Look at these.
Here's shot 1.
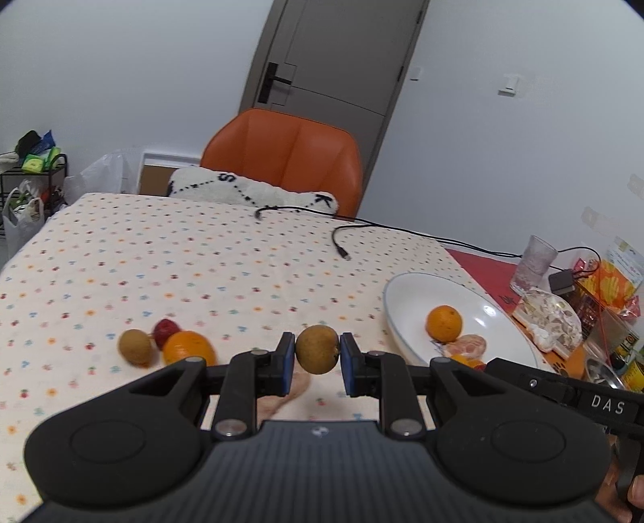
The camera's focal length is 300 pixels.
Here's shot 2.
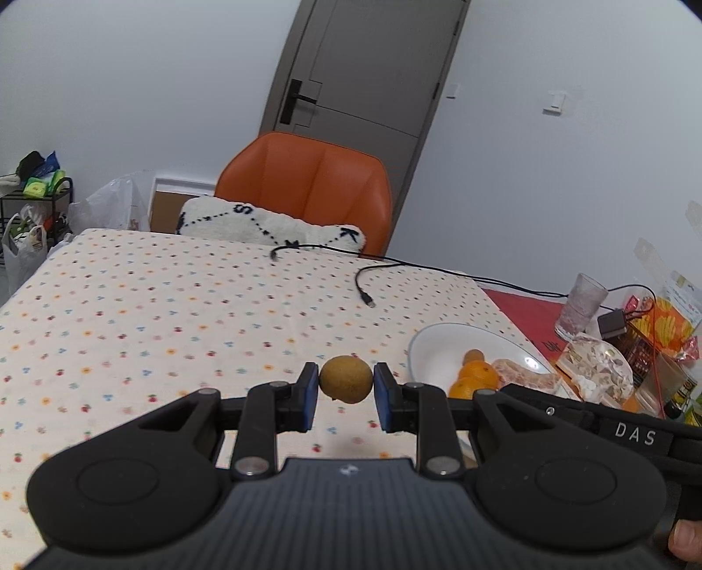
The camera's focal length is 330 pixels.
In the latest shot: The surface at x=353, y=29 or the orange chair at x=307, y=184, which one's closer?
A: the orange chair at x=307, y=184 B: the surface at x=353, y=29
A
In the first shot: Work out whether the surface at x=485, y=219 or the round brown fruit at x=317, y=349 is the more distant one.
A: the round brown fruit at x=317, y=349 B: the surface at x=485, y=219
B
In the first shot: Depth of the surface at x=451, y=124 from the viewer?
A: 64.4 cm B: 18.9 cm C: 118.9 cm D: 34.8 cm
C
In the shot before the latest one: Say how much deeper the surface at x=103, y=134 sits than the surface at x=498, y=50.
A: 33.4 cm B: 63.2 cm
A
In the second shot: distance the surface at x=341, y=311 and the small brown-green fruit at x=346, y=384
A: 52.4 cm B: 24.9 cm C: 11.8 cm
B
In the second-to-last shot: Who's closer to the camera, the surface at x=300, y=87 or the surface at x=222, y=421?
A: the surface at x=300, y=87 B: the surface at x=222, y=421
B
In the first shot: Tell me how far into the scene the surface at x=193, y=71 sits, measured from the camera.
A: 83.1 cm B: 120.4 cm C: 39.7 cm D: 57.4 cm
B
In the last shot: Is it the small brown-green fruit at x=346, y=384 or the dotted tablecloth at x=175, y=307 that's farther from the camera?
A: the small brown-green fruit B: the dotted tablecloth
B
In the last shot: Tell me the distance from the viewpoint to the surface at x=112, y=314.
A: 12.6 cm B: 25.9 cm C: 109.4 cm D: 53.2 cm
B
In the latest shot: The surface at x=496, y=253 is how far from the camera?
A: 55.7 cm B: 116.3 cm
B
